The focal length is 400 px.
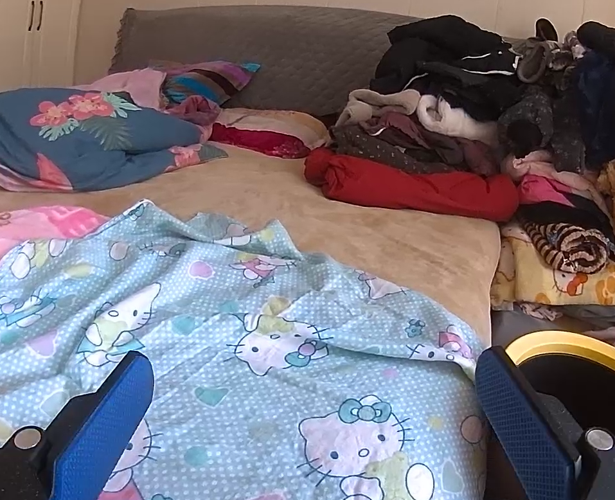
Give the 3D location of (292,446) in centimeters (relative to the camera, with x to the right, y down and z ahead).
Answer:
(-1.1, 15.2, 27.9)

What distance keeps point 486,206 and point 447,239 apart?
0.236 metres

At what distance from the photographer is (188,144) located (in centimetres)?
110.9

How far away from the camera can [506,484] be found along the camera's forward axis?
28.1 centimetres

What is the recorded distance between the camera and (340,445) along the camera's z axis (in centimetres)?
28.2

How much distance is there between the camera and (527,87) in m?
0.912

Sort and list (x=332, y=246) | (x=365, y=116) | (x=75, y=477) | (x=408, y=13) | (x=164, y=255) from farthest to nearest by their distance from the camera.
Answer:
(x=408, y=13), (x=365, y=116), (x=332, y=246), (x=164, y=255), (x=75, y=477)

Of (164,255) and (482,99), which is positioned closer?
(164,255)

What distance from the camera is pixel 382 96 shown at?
102.9cm

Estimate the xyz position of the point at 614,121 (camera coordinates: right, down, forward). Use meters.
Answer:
(0.761, -0.318, 0.726)

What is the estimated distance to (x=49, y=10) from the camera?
6.555ft

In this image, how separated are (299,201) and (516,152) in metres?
0.568

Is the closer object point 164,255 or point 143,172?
point 164,255

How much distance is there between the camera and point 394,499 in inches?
9.26

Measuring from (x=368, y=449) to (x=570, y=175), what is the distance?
2.911 ft

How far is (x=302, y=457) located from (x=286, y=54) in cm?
166.5

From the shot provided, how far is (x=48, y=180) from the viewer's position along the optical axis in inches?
28.65
